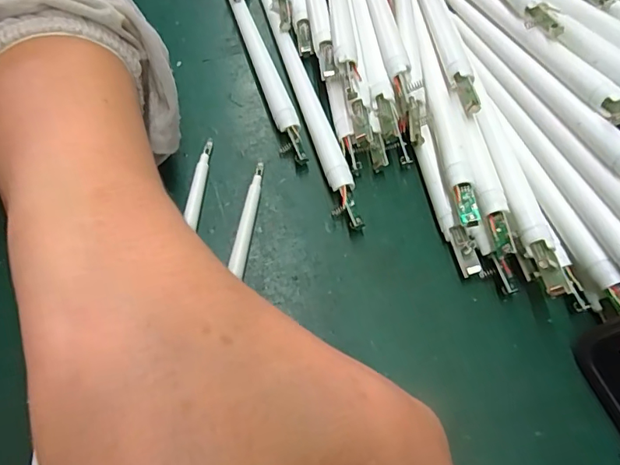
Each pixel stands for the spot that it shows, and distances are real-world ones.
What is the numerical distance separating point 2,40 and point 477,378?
0.21 metres

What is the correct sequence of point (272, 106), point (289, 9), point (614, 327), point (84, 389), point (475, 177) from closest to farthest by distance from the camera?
1. point (84, 389)
2. point (614, 327)
3. point (475, 177)
4. point (272, 106)
5. point (289, 9)

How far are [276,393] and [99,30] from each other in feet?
0.44

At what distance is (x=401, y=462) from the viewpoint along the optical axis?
91mm

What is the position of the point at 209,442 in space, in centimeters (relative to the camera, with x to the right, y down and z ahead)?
(-1.6, 3.3, 7.7)

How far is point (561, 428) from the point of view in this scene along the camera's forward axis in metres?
0.20

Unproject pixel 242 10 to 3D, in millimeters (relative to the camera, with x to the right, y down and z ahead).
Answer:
(-39, -127, 266)

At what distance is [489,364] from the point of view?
204 mm

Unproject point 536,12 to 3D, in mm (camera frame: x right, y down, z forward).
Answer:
(105, -104, 229)

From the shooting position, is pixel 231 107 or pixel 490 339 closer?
pixel 490 339

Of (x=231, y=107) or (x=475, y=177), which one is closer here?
(x=475, y=177)

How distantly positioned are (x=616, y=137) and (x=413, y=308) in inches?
4.12

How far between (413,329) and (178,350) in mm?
143

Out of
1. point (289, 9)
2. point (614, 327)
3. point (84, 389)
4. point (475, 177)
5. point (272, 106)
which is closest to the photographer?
point (84, 389)

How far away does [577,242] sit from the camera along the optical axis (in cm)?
20.9

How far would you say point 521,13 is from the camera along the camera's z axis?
23.7 centimetres

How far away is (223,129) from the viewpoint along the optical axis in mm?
241

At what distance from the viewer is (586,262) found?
0.677 feet

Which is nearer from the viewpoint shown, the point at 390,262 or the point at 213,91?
the point at 390,262

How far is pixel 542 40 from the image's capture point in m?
0.23

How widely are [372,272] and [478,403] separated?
0.215ft

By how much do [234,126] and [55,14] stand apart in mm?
106

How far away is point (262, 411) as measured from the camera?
0.08m
